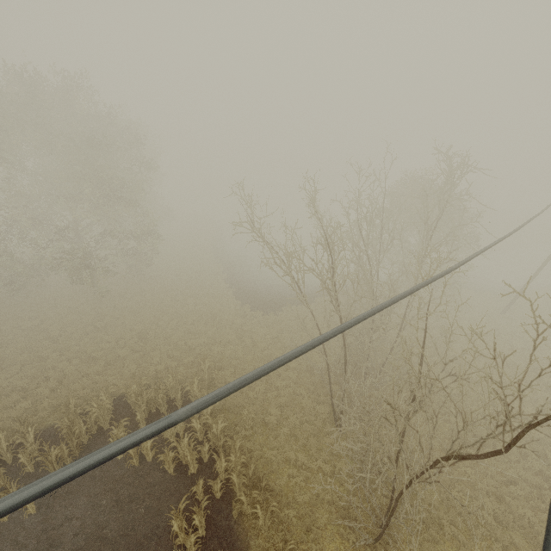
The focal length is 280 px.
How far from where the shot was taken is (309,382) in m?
16.0

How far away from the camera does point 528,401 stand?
15.0 m

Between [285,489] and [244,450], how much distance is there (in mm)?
2286

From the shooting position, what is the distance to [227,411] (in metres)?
14.4

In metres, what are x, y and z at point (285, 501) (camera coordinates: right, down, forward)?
(0.37, 8.52, 10.39)

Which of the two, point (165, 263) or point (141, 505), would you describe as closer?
point (141, 505)

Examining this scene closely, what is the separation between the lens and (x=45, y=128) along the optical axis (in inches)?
861

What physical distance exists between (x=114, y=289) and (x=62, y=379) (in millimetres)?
12168

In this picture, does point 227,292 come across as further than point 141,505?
Yes

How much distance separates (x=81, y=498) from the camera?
10.8 meters

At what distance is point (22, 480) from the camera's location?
37.2ft

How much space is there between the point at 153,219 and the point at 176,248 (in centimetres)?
1657

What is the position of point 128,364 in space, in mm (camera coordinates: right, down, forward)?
(-9191, 5579, 17250)

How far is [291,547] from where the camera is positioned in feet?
29.3

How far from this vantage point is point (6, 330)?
20938 mm

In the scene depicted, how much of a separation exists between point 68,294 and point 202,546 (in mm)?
24340

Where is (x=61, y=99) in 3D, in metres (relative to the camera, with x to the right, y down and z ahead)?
(-15.59, -12.83, 20.08)

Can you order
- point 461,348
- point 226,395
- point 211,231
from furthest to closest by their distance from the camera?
point 211,231
point 461,348
point 226,395

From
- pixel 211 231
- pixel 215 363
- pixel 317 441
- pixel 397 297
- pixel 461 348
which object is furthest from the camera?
pixel 211 231

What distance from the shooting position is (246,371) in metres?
17.0

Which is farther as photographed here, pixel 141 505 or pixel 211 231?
pixel 211 231

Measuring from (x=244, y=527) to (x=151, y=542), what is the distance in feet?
10.5
